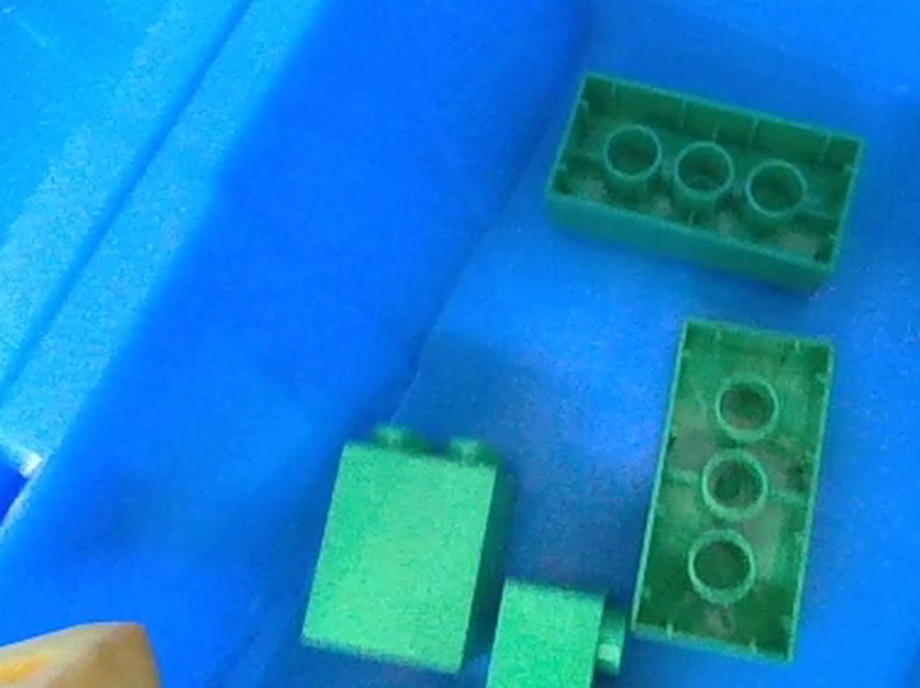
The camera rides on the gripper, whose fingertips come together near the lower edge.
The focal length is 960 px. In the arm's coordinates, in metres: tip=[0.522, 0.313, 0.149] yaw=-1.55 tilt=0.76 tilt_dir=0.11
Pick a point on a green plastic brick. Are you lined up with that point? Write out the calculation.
Green plastic brick: pixel (723, 559)
Going straight down, the gripper lands at: (592, 641)
Error right in the image ≈ 0.025 m
Error up in the image ≈ 0.014 m
Image right, in the arm's axes = (cos(yaw), sin(yaw)) = (cos(-1.55), sin(-1.55)) = (0.021, -1.000)
Image up, in the arm's axes = (-sin(yaw), cos(yaw)) = (1.000, 0.021)
Move = error right × image right + error up × image up = 0.025 × (0.021, -1.000) + 0.014 × (1.000, 0.021) = (0.015, -0.025) m
New position = tip + move = (0.522, 0.313) + (0.015, -0.025) = (0.537, 0.288) m
Distance to move = √(0.015² + (-0.025)²) = 0.029 m
Lined up (within 0.02 m)? 0.029 ≥ 0.02, so no
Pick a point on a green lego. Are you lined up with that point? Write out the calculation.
Green lego: pixel (708, 181)
Going straight down, the gripper lands at: (592, 641)
Error right in the image ≈ 0.028 m
Error up in the image ≈ 0.097 m
Image right, in the arm's axes = (cos(yaw), sin(yaw)) = (cos(-1.55), sin(-1.55)) = (0.021, -1.000)
Image up, in the arm's axes = (-sin(yaw), cos(yaw)) = (1.000, 0.021)
Move = error right × image right + error up × image up = 0.028 × (0.021, -1.000) + 0.097 × (1.000, 0.021) = (0.098, -0.026) m
New position = tip + move = (0.522, 0.313) + (0.098, -0.026) = (0.620, 0.287) m
Distance to move = √(0.098² + (-0.026)²) = 0.101 m
Lined up (within 0.02 m)? 0.101 ≥ 0.02, so no
